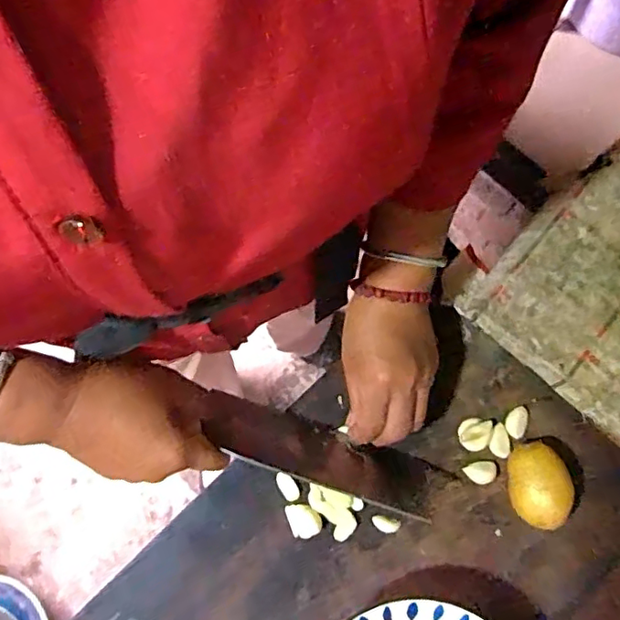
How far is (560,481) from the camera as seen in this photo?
0.437 m

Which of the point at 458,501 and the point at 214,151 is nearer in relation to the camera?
the point at 214,151

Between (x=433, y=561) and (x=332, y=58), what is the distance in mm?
419

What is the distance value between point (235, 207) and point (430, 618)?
35.7 centimetres

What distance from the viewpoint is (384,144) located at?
7.86 inches

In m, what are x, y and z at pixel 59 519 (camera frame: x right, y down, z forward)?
(-0.515, 0.433, 1.203)

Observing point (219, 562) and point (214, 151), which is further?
point (219, 562)

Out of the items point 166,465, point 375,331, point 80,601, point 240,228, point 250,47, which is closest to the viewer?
point 250,47

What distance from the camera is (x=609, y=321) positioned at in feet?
1.517

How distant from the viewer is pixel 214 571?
0.467 metres

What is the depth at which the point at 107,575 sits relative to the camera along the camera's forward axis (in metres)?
1.175

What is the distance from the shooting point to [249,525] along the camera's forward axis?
0.475 meters

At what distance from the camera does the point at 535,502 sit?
44.2 centimetres

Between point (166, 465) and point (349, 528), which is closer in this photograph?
point (166, 465)

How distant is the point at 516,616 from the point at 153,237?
427 mm

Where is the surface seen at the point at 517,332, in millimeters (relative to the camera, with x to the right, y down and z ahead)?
(174, 19, 467)

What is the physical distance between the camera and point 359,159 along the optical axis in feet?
0.661

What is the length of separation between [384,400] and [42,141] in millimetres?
316

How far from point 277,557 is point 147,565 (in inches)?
4.20

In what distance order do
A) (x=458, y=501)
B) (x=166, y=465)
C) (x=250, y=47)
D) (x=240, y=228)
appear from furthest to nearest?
(x=458, y=501)
(x=166, y=465)
(x=240, y=228)
(x=250, y=47)

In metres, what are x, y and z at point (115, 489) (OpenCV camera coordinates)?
(-0.422, 0.391, 1.261)

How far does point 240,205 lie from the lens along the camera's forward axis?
0.634 feet

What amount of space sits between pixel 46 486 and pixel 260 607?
97.2cm
